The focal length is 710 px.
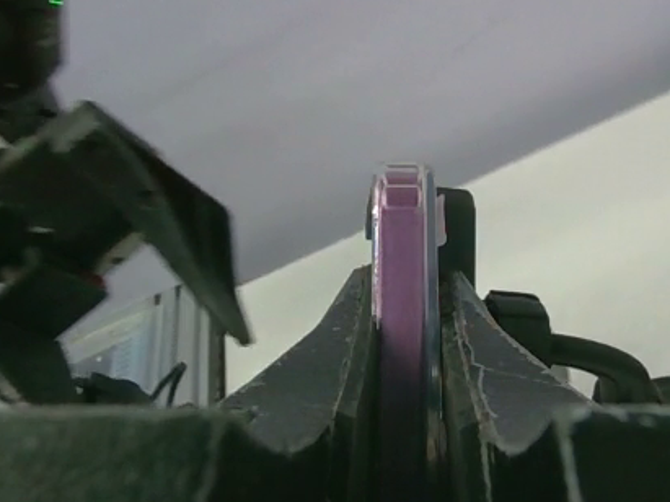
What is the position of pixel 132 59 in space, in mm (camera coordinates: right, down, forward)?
(-209, -202, 755)

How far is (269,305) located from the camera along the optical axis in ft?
2.760

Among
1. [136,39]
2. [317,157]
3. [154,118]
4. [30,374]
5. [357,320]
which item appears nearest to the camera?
[357,320]

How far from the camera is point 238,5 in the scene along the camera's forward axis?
28.77 inches

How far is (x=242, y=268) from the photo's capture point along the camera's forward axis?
94.4cm

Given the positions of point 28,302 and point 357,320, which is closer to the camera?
point 357,320

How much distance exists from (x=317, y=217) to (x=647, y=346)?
0.454 m

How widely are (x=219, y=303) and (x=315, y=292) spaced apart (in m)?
0.493

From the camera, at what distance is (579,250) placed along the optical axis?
691mm

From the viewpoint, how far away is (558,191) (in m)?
0.762

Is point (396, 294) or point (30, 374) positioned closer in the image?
point (396, 294)

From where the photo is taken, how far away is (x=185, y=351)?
0.850 m

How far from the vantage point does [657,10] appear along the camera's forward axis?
0.785 meters

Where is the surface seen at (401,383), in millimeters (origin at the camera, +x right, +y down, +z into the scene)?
(11, 21, 112)

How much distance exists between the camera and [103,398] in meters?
0.616

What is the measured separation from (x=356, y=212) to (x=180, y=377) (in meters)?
0.289

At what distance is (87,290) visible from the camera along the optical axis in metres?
0.381

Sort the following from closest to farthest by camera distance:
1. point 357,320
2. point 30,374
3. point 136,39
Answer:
point 357,320 < point 30,374 < point 136,39

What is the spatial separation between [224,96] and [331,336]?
0.722 meters

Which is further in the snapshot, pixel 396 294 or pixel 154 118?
pixel 154 118

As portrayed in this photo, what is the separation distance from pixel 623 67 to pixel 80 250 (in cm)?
70.5

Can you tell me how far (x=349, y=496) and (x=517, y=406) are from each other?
0.021 metres

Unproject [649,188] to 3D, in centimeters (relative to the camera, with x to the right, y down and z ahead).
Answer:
(33.1, -6.5, 70.5)
